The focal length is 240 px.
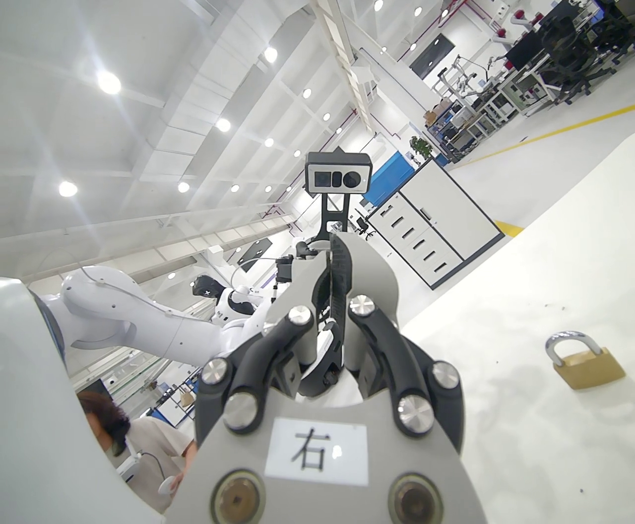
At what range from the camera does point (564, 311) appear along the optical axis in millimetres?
262

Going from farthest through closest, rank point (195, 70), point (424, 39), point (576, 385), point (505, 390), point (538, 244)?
point (424, 39), point (195, 70), point (538, 244), point (505, 390), point (576, 385)

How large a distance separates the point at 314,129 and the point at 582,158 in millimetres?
5857

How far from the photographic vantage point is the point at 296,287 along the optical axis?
102 millimetres

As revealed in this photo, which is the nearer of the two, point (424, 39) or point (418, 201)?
point (418, 201)

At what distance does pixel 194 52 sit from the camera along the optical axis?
116.99 inches

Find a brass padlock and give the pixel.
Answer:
[586,365]

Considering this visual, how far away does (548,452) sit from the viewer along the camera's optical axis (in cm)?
17.4

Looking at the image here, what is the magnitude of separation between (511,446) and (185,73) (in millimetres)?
4373

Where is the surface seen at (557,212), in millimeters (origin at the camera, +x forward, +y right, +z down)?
(404, 418, -63)

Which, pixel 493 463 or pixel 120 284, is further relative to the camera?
pixel 120 284

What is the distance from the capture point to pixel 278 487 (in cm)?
4.5

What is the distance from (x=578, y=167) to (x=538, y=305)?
2383 mm

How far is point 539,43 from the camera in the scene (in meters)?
3.172

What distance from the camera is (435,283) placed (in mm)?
2089

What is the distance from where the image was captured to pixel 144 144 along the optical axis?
3.374 metres

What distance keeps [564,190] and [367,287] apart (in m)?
2.471

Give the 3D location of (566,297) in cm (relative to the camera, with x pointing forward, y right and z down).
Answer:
(27.3, 29.6, 6.1)
